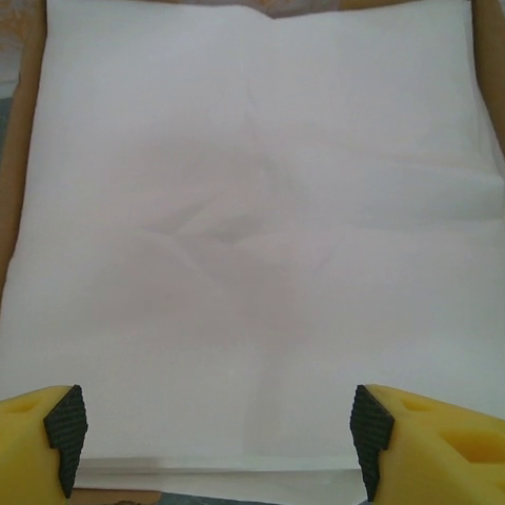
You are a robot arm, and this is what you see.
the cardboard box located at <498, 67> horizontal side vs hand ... right
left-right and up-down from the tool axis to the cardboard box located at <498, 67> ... 12.4 cm right and 6.6 cm up
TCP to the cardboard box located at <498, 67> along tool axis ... 12.7 cm
